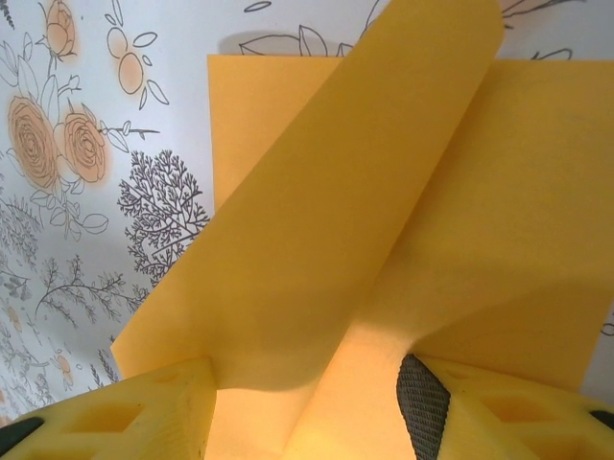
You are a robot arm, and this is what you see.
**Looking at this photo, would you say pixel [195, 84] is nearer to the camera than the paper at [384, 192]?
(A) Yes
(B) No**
(B)

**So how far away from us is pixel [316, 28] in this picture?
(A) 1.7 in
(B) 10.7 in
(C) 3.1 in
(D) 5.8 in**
(C)

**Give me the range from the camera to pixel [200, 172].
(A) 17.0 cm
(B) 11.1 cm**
(B)

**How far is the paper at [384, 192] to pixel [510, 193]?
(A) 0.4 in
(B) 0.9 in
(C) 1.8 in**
(B)

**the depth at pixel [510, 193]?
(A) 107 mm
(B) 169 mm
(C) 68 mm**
(C)

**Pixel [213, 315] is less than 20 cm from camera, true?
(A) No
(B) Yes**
(B)

